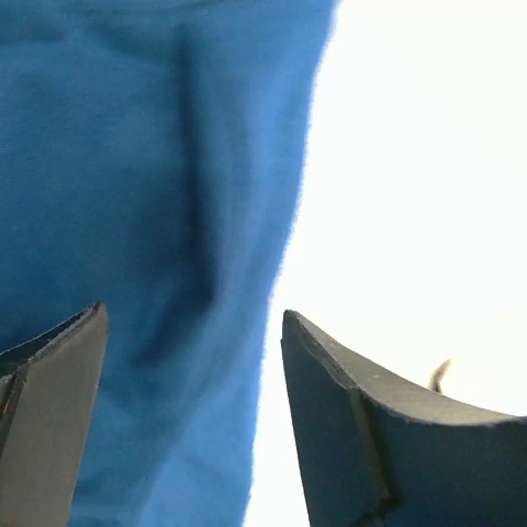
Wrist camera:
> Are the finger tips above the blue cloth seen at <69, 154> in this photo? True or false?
False.
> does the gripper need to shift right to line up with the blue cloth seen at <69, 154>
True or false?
False.
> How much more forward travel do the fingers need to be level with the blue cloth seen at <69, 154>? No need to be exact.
About 4 centimetres.
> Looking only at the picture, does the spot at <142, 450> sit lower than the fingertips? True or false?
True.
